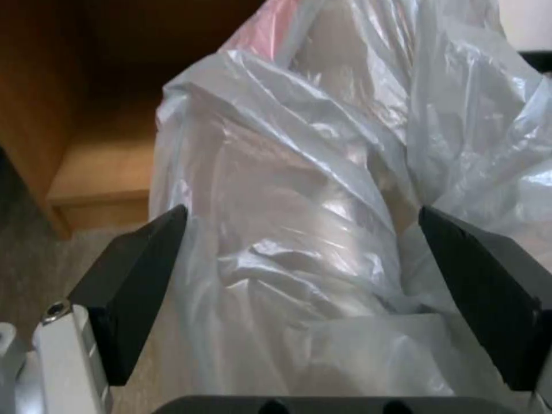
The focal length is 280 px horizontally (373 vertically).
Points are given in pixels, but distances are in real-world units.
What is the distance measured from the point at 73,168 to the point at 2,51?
0.130 metres

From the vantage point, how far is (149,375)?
34.4cm

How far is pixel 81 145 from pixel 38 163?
67 millimetres

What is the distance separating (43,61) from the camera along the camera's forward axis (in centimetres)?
39.1

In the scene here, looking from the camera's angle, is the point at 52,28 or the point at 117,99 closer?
the point at 52,28

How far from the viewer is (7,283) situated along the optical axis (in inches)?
15.17

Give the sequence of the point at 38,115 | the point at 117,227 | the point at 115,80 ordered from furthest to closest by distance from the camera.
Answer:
the point at 115,80 > the point at 117,227 > the point at 38,115

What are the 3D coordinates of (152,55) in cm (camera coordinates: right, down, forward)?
(-25.1, -22.7, 56.3)

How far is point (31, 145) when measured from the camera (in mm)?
363

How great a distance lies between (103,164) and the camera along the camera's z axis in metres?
0.417

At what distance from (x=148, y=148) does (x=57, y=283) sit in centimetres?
19.1

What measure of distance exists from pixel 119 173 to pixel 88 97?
0.171 metres

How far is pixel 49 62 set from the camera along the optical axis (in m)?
0.403

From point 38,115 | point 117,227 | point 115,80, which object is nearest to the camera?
point 38,115

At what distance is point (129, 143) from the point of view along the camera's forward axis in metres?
0.441

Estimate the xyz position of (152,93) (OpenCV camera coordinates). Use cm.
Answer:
(-22.9, -15.4, 51.2)

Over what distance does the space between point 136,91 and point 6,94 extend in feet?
0.671

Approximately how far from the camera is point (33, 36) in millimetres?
374

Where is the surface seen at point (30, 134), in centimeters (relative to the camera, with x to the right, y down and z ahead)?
(-32.3, -6.9, 36.3)

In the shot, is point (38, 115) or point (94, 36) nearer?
point (38, 115)

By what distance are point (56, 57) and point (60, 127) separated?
7.9 cm

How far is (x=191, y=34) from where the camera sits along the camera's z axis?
0.552 metres
